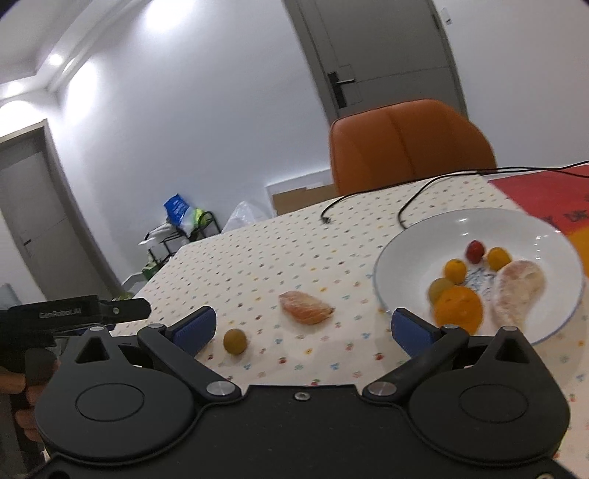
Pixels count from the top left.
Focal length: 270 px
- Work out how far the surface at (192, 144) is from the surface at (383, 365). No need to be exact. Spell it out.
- One hundred eighty-eight centimetres.
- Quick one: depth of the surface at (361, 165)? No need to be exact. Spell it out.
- Fifty-eight centimetres.
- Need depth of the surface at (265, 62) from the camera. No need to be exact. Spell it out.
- One hundred thirty-eight centimetres.
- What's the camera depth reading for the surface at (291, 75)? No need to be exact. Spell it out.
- One hundred forty centimetres.
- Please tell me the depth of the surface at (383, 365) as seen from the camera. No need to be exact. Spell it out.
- Nineteen centimetres.
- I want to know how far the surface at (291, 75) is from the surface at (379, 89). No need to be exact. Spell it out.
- Fifty-two centimetres.
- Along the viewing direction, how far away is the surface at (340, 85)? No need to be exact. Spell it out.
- One hundred thirty-eight centimetres.
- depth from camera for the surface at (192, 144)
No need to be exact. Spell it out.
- One hundred sixty-nine centimetres.
